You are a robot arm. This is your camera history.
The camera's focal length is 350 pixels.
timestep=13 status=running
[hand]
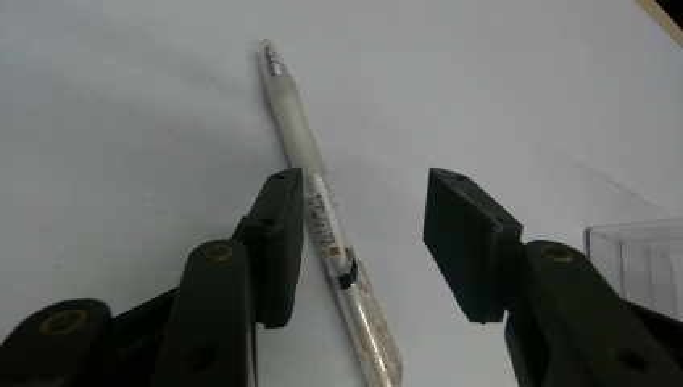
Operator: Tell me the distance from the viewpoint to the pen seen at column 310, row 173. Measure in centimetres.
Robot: 13.6
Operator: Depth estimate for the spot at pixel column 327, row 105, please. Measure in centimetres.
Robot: 15.2
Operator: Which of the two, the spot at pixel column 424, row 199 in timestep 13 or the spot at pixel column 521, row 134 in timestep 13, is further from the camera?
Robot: spot at pixel column 521, row 134 in timestep 13
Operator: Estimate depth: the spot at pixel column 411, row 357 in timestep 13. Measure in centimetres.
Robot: 15.2
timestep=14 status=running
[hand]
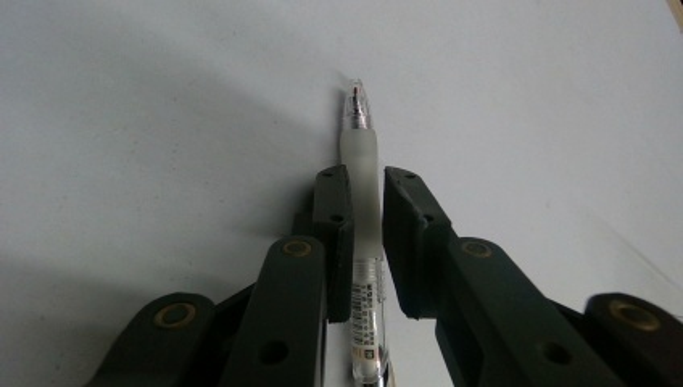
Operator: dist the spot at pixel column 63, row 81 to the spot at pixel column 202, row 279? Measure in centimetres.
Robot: 5.6
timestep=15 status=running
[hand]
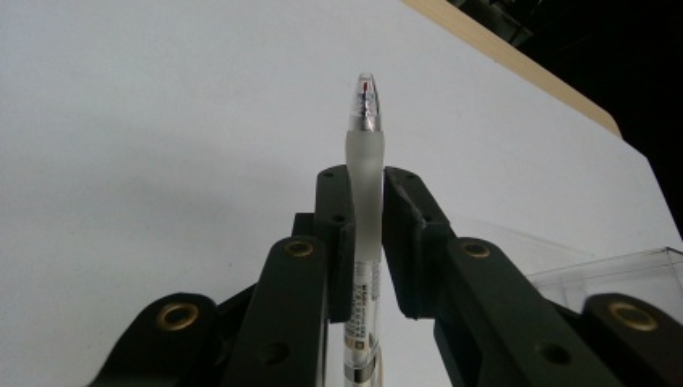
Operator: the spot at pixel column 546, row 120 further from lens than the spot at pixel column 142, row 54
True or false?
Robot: True.
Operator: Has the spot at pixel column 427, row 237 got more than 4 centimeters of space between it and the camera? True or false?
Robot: True.
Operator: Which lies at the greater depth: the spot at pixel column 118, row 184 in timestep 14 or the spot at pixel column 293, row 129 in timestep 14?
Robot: spot at pixel column 293, row 129 in timestep 14
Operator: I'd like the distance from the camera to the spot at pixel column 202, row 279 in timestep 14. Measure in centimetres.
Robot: 9.2
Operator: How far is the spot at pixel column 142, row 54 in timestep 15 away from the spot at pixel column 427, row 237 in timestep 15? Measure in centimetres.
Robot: 18.0
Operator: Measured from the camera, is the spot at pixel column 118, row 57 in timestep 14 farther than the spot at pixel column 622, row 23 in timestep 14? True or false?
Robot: False.
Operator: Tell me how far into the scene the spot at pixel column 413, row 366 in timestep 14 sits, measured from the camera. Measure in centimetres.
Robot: 13.2
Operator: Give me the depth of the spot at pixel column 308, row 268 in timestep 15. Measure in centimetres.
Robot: 6.7
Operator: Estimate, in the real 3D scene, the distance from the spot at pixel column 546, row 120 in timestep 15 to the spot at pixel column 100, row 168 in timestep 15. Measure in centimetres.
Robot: 45.4
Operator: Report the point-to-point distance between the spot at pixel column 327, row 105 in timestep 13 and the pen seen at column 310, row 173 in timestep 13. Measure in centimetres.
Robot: 3.5
